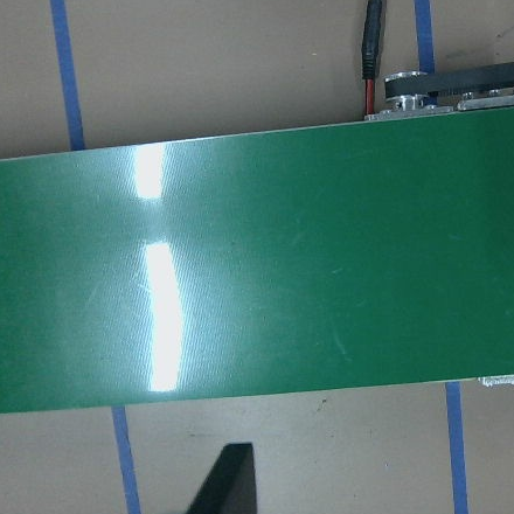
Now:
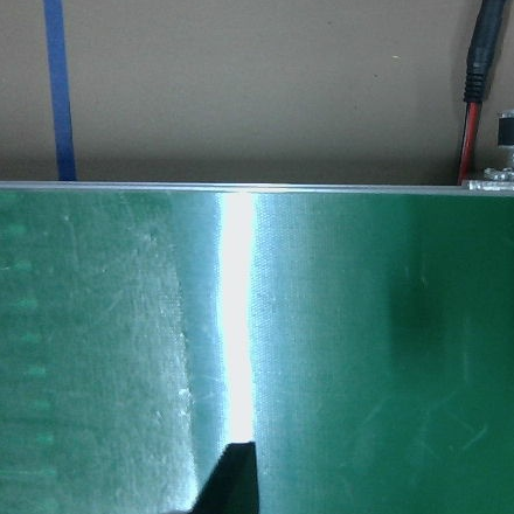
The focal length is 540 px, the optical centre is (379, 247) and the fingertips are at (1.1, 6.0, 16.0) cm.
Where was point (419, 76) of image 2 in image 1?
[332, 65]
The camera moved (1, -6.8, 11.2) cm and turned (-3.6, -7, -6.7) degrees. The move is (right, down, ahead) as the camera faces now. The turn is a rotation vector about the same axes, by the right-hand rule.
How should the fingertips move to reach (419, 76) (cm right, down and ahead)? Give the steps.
Match in image 1: (332, 65)
Lens distortion: small
With the camera's turn undone = (332, 65) rotated by (3.6, 7, 6.7) degrees = (422, 26)
Shift in y = 26 − 76 = -50 px
Pixels from centre = 26 − 247 = -221 px
Depth = (focal length × move down − pixels from centre × move ahead) / shift = (540 × (-6.8) − (-221) × 11.2) / (-50) = (-3672 − (-2475.2)) / (-50) = -1196.8 / (-50) = 23.9 cm
Right of the camera = (x − centre x) × depth / focal length = (419 − 379) × 23.9 / 540 = 1.8 cm
Down from the camera = (y − centre y) × depth / focal length = (76 − 247) × 23.9 / 540 = -7.6 cm
Offset = (right, down, depth) − fingertips = (1.8, -7.6, 23.9) − (1.1, 6.0, 16.0) = (0.7, -13.6, 7.9) cm
Between the fingers? no
